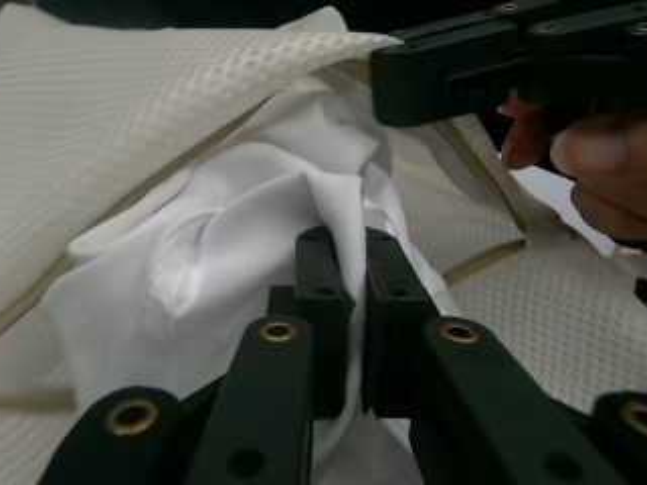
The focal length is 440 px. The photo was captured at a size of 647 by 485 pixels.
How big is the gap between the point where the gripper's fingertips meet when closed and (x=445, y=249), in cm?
10.7

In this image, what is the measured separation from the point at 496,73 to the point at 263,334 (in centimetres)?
9.9

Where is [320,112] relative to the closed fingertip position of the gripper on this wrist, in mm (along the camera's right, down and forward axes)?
(-4, -43, 5)

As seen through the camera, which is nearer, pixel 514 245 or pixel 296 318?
pixel 296 318

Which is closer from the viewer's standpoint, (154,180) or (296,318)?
(296,318)

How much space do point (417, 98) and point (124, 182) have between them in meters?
0.082

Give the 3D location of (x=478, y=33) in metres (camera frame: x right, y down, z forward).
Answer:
(0.042, -0.057, 0.122)

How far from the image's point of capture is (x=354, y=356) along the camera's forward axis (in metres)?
0.085

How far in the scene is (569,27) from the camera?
0.116 metres

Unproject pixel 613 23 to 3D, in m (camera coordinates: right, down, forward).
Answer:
(0.072, -0.055, 0.113)

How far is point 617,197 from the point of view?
15.8cm

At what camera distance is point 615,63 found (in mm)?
111

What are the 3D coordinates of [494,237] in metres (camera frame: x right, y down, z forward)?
(0.076, -0.002, 0.201)

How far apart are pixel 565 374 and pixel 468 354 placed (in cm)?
12.8

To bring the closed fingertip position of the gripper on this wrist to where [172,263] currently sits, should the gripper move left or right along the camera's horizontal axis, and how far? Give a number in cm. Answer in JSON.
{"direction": "left", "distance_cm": 3.9}

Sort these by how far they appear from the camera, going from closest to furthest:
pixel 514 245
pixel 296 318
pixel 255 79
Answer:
pixel 296 318
pixel 255 79
pixel 514 245

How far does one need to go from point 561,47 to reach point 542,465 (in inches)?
4.20

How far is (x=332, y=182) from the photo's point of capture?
0.330 ft

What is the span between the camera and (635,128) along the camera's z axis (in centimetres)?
12.6

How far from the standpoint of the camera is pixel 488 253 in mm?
197

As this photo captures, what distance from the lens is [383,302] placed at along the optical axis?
0.077 metres

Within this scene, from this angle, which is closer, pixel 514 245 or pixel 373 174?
pixel 373 174

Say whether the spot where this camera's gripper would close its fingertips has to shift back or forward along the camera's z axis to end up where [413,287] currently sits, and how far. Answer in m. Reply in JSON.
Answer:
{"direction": "back", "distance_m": 0.032}

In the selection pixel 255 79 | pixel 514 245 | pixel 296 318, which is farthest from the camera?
pixel 514 245

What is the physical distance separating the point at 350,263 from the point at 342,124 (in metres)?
0.049

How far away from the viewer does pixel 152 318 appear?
103 millimetres

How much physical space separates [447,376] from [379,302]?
0.020 metres
